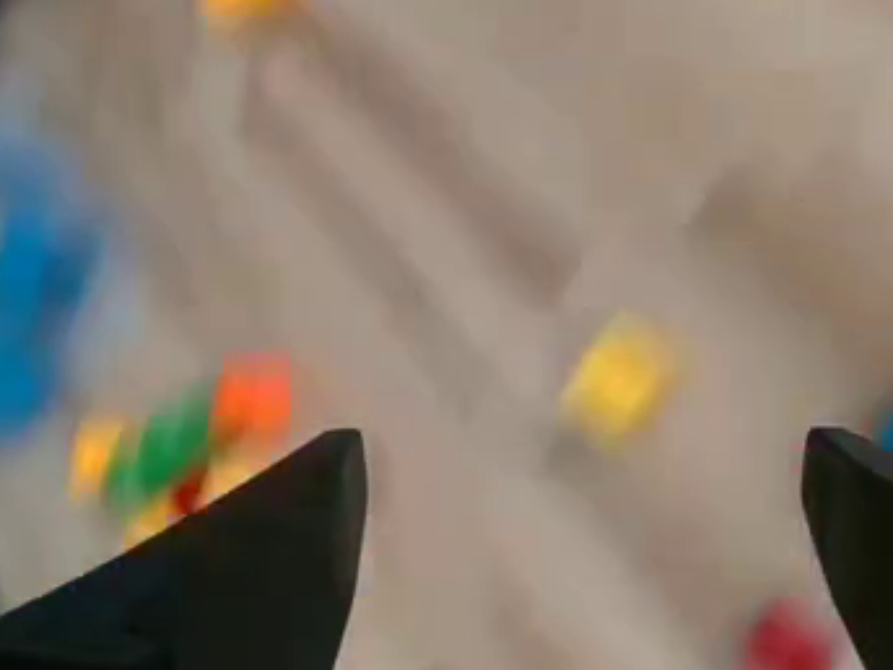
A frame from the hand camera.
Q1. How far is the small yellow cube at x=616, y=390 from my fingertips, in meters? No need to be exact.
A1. 0.27m

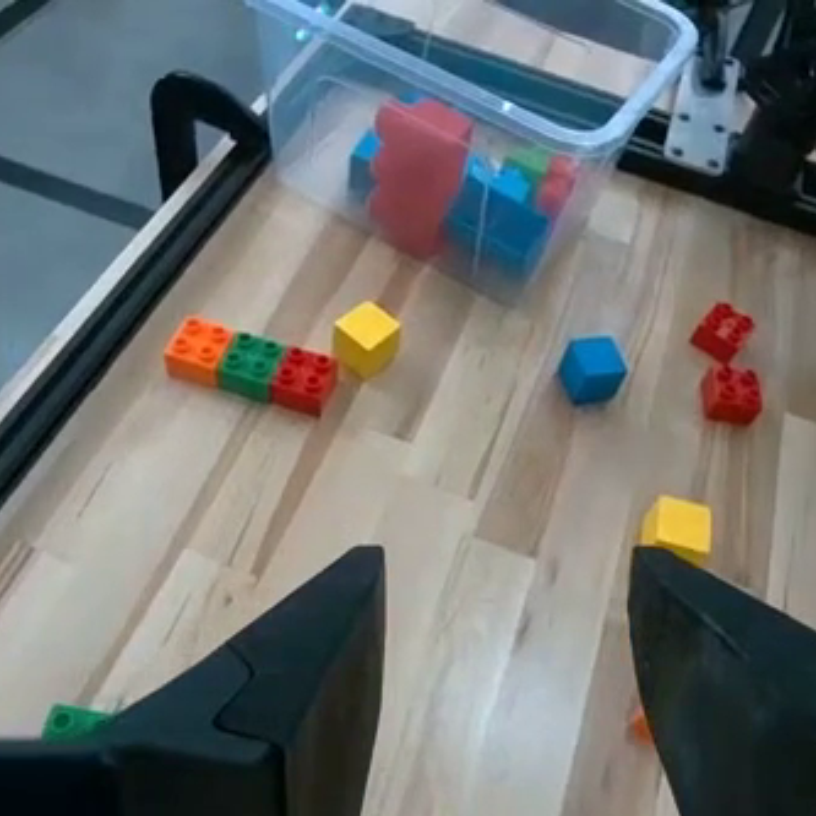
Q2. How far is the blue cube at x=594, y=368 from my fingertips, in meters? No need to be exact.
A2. 0.40m

